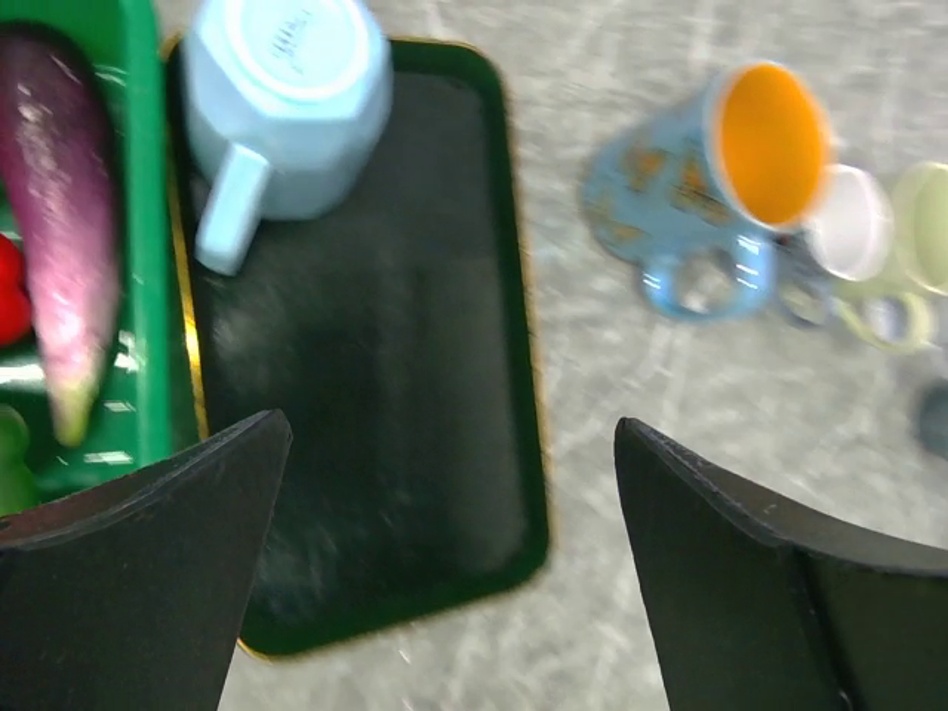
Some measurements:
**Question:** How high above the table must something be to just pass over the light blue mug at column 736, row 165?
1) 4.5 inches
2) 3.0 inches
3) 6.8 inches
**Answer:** 1

